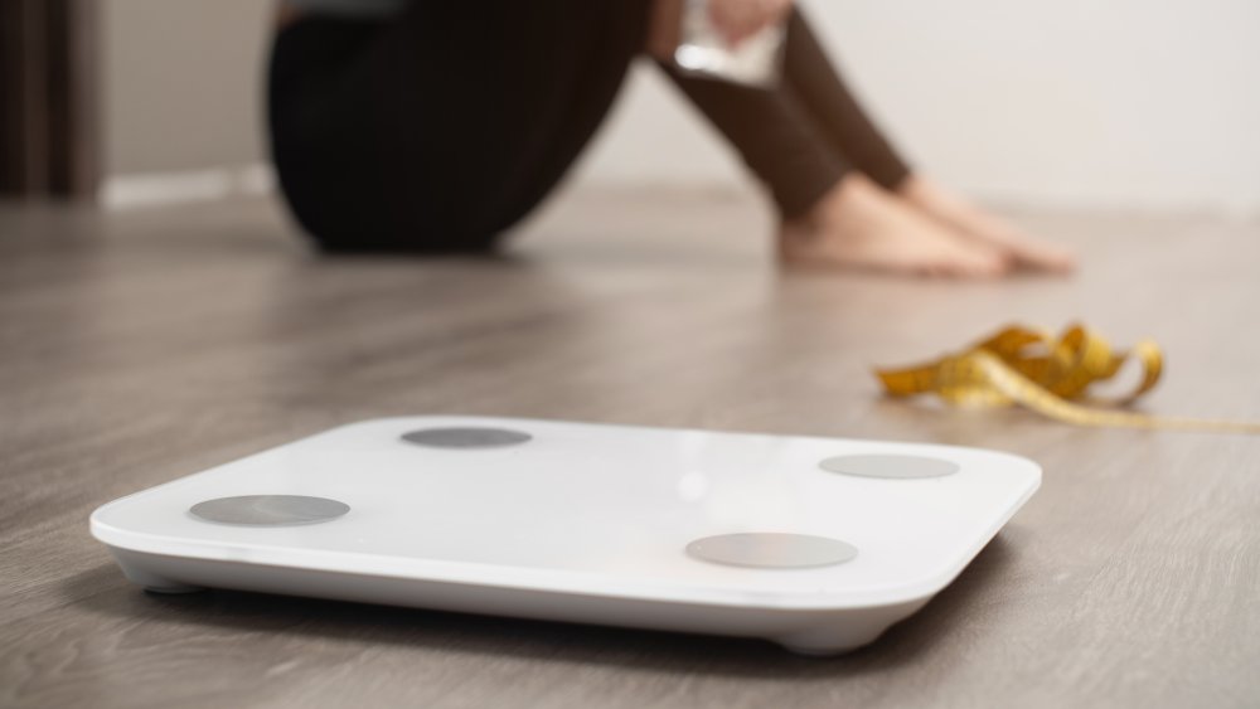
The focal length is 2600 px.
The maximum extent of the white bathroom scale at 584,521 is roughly 0.310 m.
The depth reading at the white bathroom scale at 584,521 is 0.901 m.
